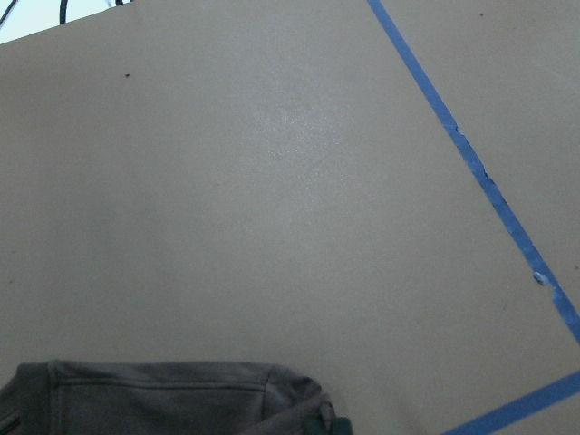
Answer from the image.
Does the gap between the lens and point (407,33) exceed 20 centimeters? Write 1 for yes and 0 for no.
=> 1
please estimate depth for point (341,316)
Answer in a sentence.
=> The camera sees point (341,316) at a depth of 26.2 centimeters.
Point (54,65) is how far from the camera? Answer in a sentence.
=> Point (54,65) appears at a camera distance of 34.6 centimeters.
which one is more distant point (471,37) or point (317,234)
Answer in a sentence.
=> In terms of distance to the camera, between point (471,37) and point (317,234) the larger belongs to point (471,37).
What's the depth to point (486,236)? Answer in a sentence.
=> From the lens, point (486,236) is about 27.8 centimeters away.
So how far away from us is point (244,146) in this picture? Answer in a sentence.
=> The distance between the lens and point (244,146) is 31.1 centimeters.
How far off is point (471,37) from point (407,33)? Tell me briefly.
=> Straight-line distance, point (407,33) to point (471,37): 5.2 centimeters.
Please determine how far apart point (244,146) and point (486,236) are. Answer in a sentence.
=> A string stretched from point (244,146) to point (486,236) would measure 18.0 centimeters.
